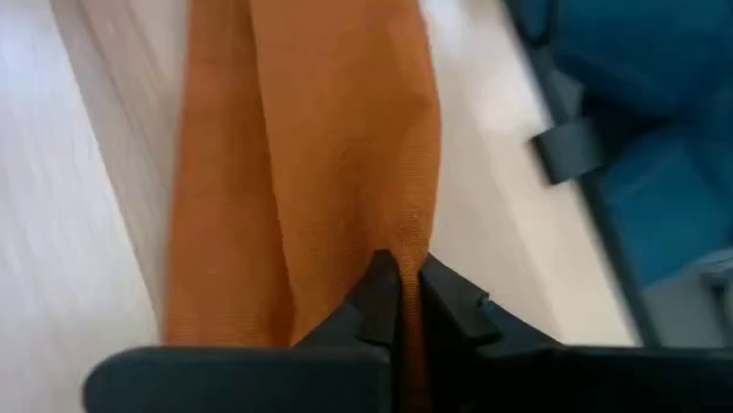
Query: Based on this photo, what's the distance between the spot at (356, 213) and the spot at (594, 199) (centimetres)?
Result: 13.7 centimetres
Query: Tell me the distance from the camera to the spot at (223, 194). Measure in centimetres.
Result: 11.7 centimetres
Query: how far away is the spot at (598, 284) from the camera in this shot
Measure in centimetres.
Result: 17.6 centimetres
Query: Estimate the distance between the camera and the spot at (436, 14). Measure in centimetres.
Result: 17.0 centimetres
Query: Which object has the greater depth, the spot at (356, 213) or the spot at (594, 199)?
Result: The spot at (594, 199)
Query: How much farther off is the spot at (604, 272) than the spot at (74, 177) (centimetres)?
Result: 7.4 centimetres
